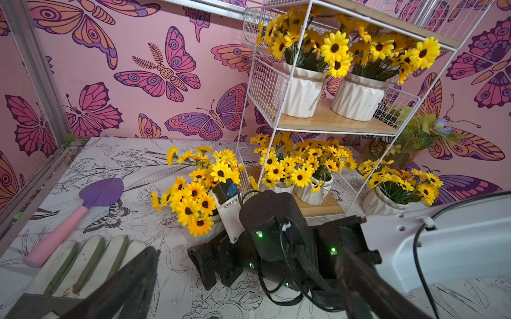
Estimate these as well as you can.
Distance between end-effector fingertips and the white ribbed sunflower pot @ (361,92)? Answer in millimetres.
404 millimeters
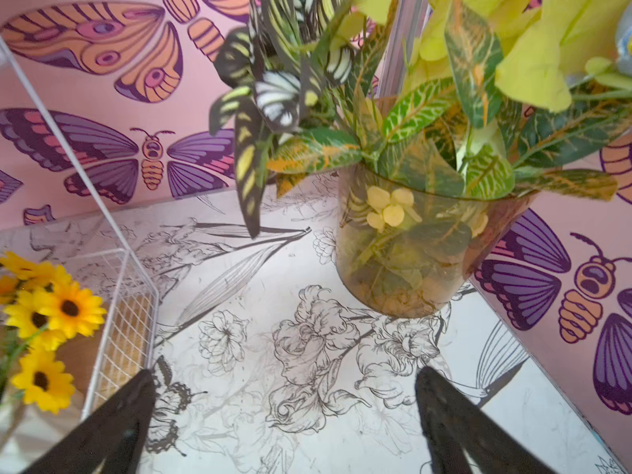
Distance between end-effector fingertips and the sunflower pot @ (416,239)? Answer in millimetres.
165 millimeters
